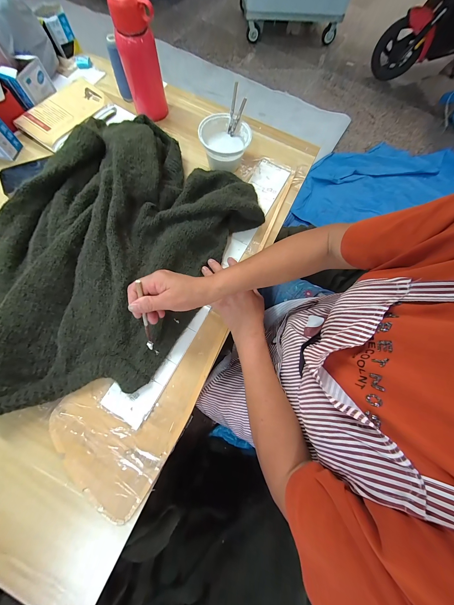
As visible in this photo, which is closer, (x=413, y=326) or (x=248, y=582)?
(x=413, y=326)

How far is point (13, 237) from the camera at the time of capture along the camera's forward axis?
0.397 meters

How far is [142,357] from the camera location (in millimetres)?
380

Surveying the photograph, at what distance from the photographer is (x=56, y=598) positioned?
30.1cm

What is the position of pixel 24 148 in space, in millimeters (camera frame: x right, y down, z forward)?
(-479, -365, 517)

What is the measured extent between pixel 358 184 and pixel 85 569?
193.1 centimetres

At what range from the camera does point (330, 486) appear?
21.9 cm

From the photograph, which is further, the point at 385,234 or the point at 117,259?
the point at 117,259

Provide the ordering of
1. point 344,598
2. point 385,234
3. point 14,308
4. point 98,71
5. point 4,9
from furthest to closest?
1. point 98,71
2. point 4,9
3. point 14,308
4. point 385,234
5. point 344,598

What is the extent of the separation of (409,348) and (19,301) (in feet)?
1.718

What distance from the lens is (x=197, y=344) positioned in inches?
16.06

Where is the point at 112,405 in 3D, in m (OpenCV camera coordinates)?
(-0.191, 0.171, 0.369)

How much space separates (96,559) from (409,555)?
15.82 inches

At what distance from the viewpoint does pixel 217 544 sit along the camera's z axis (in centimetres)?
61.6

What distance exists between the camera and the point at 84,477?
34.0 cm

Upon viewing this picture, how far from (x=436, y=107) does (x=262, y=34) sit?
5.141ft

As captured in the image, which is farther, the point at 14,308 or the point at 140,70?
the point at 140,70

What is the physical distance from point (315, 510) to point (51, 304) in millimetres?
469

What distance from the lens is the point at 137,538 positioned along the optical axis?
17.66 inches

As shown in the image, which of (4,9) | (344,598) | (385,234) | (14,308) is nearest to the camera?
(344,598)

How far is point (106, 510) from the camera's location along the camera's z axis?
1.088 feet

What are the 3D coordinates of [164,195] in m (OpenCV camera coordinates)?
(-0.130, -0.221, 0.452)

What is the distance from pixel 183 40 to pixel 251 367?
8.115 ft
